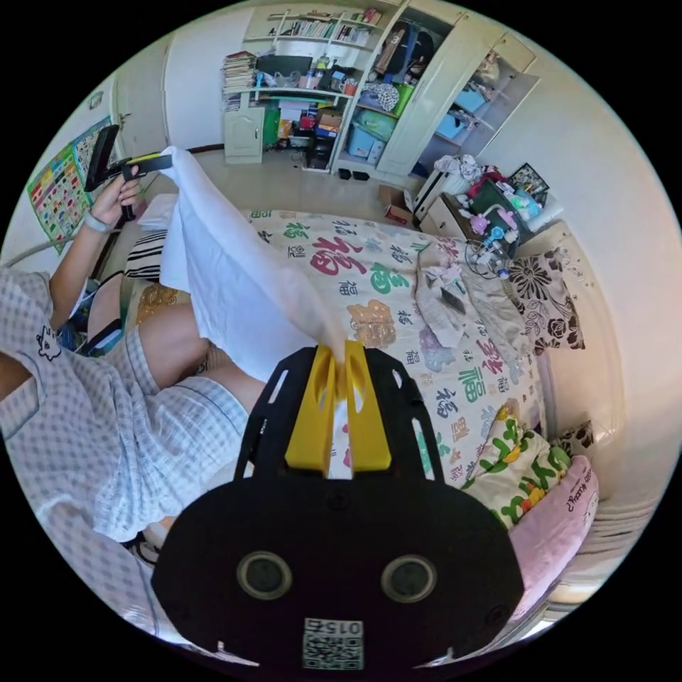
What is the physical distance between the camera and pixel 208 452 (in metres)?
0.308

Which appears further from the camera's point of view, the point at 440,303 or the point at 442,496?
the point at 440,303

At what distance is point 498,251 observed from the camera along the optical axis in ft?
3.290

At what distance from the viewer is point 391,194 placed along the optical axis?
1.521m

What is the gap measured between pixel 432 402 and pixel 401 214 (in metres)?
1.613

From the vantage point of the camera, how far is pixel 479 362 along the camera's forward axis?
2.472 feet

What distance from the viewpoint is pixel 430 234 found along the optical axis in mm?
1374

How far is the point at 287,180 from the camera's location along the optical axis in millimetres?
1464

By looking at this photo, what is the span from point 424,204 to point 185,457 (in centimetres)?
212.6

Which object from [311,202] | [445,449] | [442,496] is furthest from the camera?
[311,202]

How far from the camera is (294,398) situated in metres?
0.080

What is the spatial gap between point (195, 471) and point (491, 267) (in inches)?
60.13

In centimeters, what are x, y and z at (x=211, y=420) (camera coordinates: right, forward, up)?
(-24.6, 32.7, -14.4)

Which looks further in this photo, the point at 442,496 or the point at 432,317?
the point at 432,317

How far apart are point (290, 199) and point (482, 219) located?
1.472 meters

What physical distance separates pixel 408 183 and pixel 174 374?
2.705m

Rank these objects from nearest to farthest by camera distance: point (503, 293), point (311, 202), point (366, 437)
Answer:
point (366, 437), point (503, 293), point (311, 202)

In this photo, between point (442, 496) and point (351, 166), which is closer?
point (442, 496)

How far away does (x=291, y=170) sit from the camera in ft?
5.042

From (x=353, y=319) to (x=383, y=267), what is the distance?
28.8 centimetres

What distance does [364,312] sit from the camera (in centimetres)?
67.0

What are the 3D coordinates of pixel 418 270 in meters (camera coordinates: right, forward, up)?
(0.351, 0.802, 0.332)

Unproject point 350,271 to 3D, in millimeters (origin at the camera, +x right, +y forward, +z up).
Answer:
(44, 705, 273)
